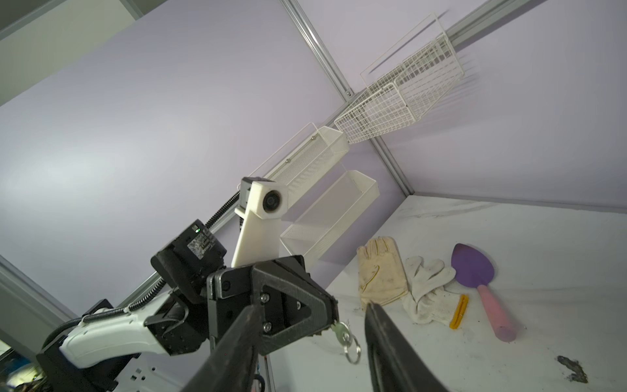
* **distance from camera to the yellow strip located at (x=459, y=311) (inches):** 16
* **the small silver key located at (x=340, y=330) distance from lens (inches):** 6
* **the spot at pixel (x=449, y=349) distance from viewpoint (inches):** 15
* **the purple trowel located at (x=475, y=271) vs the spot at pixel (x=508, y=32) nearer:** spot at pixel (x=508, y=32)
* **the small silver key located at (x=340, y=330)–the yellow strip located at (x=459, y=311) distance (inches):** 16
* **the spot at pixel (x=112, y=362) depth from viewpoint (inches):** 13
